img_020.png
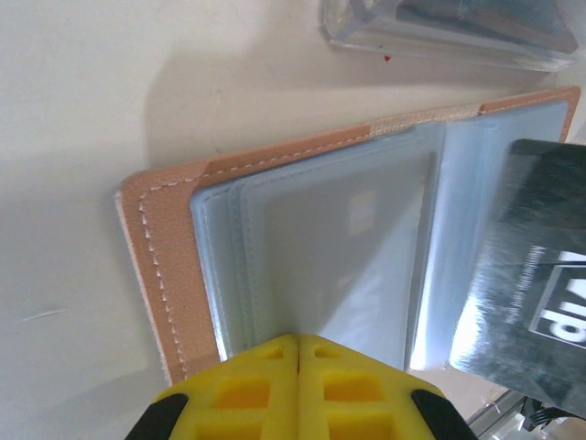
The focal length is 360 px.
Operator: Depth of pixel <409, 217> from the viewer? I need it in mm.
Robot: Maybe 100 millimeters.
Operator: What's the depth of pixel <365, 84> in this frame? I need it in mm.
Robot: The depth is 86 millimeters.
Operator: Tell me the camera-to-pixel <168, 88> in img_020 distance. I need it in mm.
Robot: The camera is 64 millimeters from pixel <168, 88> in img_020.
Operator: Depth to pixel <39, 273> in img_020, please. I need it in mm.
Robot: Close to 63 millimeters.
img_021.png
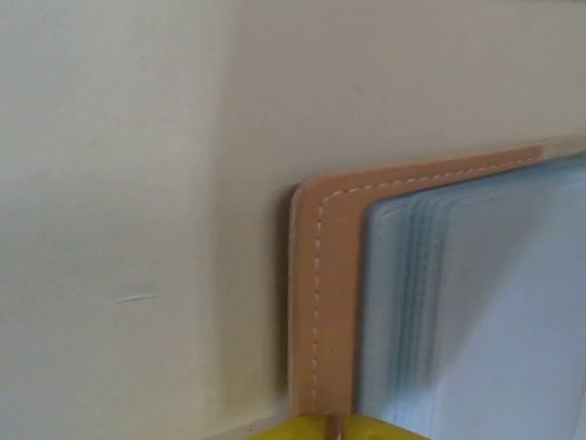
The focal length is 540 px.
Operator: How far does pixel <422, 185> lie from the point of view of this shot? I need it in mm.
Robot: It's about 88 millimeters away.
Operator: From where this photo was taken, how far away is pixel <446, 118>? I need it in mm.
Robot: The depth is 95 millimeters.
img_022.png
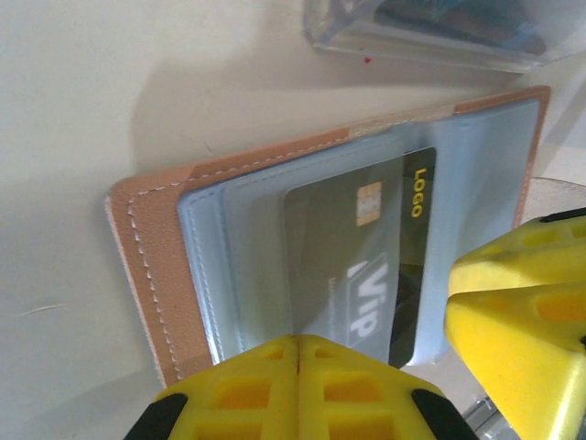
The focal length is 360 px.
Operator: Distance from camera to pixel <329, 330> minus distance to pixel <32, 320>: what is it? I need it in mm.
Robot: The gap is 35 millimeters.
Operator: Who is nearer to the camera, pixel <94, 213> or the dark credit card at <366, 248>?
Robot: Closer: pixel <94, 213>
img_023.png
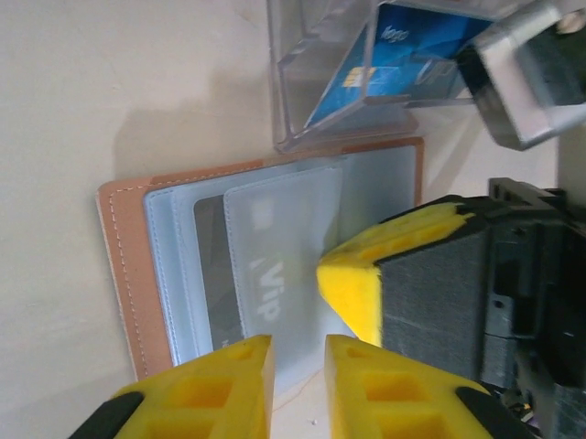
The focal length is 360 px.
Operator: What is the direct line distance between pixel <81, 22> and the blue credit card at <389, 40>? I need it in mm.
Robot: Approximately 98 millimeters.
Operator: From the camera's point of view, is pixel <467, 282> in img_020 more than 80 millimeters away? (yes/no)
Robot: Yes.
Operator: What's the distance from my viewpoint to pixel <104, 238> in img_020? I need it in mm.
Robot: Maybe 67 millimeters.
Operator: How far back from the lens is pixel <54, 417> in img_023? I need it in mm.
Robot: About 118 millimeters.
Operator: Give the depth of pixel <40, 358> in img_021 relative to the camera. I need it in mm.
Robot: Estimated at 70 millimeters.
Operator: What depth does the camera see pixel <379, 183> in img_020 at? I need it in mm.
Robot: The camera is 89 millimeters from pixel <379, 183> in img_020.
